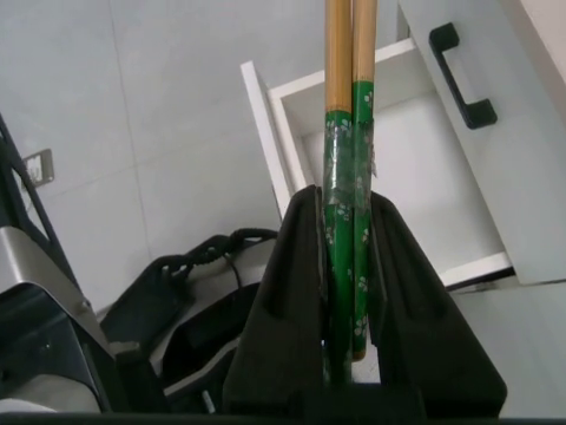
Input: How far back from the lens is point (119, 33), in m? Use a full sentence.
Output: The depth of point (119, 33) is 1.304 m.
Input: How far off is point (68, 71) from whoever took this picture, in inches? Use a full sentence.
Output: The camera sees point (68, 71) at a depth of 53.1 in.
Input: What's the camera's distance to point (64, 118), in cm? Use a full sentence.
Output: The distance from the camera to point (64, 118) is 132.1 cm.
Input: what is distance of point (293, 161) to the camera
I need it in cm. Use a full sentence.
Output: Measured from the camera, point (293, 161) is 51.8 cm away.
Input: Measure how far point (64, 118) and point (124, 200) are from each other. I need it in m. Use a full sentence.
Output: Point (64, 118) and point (124, 200) sit about 0.393 m from each other.
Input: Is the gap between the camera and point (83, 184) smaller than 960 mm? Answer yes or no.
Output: no
